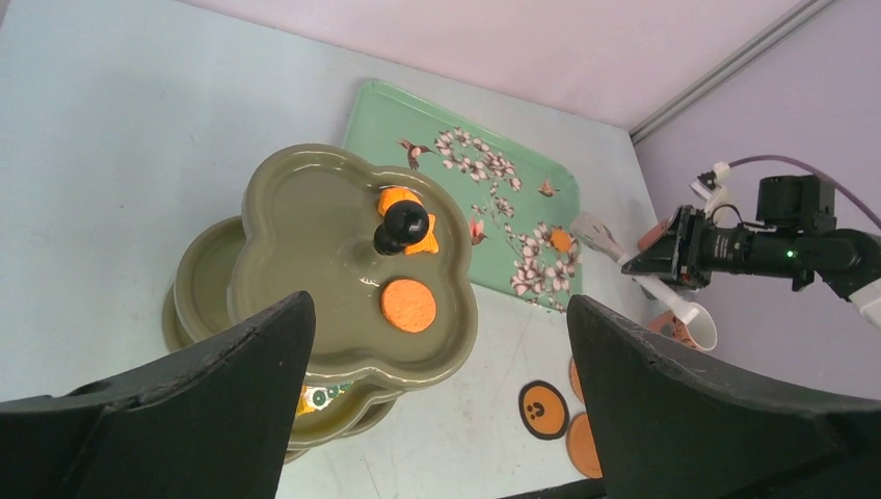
Question: What depth does the camera see the round orange pastry @ 408,306 at?
Answer: 33.4 centimeters

Question: In the left-right direction, how far is the round orange pastry @ 408,306 from the fingers?
Answer: 2.3 centimeters left

